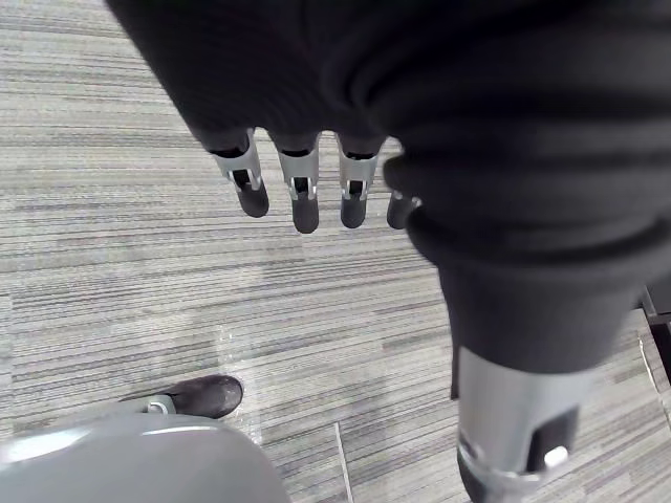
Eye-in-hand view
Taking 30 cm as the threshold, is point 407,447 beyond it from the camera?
Yep
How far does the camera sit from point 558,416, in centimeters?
8.9 cm
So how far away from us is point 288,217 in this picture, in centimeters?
62.0 cm
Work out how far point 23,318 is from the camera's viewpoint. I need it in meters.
0.463 m
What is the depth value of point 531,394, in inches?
3.2 in
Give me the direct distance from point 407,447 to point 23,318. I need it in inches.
25.6 in
